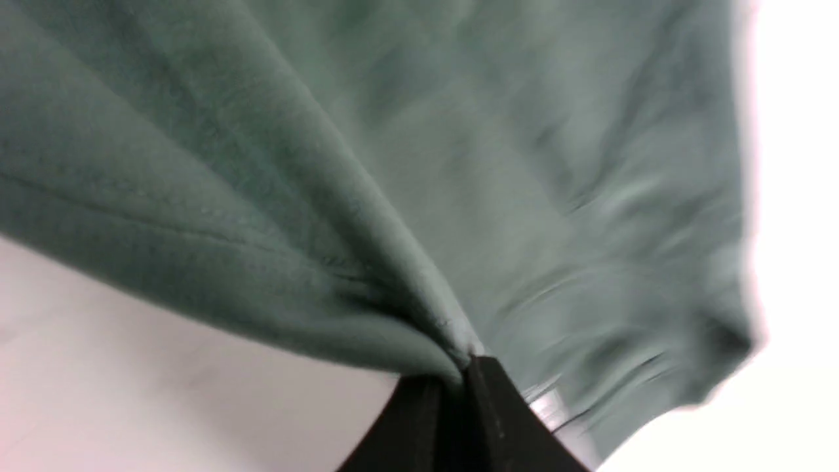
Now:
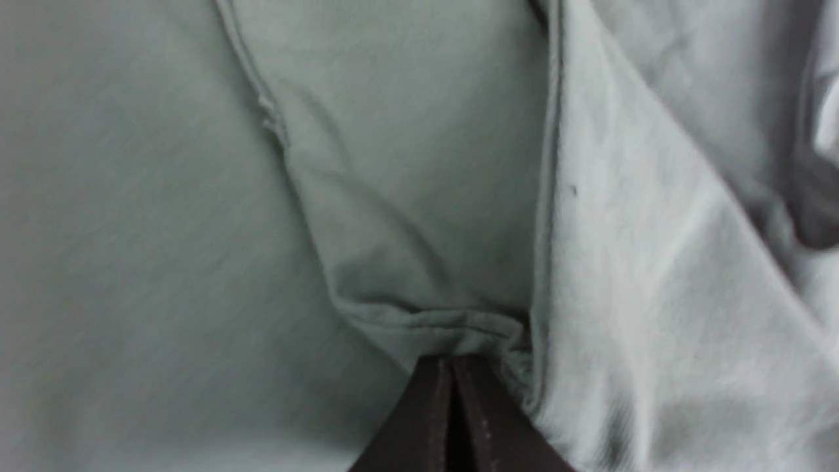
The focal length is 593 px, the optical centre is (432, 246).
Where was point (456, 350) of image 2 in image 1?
moved
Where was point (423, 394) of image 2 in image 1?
on the gripper
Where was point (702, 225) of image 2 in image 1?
out of view
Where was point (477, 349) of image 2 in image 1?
moved
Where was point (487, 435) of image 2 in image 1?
on the gripper
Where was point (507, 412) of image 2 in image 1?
on the gripper
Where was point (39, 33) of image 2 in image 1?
out of view
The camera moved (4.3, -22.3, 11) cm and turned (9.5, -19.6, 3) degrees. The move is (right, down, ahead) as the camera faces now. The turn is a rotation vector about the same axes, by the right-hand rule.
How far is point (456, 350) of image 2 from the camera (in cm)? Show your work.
In image 1: it moved, so can't triangulate
Depth: about 11.4 cm
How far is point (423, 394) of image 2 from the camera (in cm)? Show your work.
In image 1: it moves with the camera, so can't triangulate
Depth: about 9.7 cm
